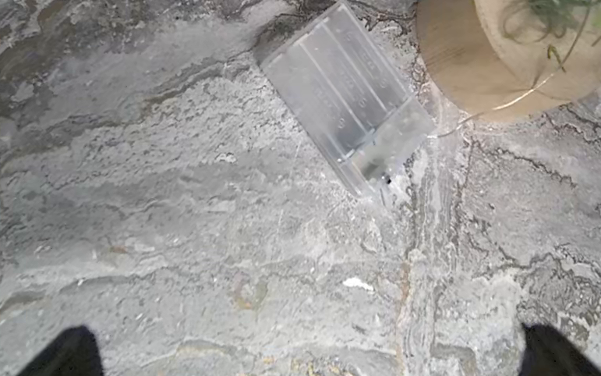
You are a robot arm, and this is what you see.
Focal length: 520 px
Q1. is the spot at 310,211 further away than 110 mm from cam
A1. Yep

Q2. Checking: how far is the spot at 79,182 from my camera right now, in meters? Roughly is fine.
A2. Approximately 0.21 m

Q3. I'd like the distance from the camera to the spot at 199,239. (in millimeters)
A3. Approximately 230 mm

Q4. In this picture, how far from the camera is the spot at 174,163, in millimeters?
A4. Approximately 229 mm

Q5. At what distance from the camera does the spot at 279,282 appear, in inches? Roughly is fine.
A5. Approximately 9 in

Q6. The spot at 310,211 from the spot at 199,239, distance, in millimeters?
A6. Approximately 51 mm

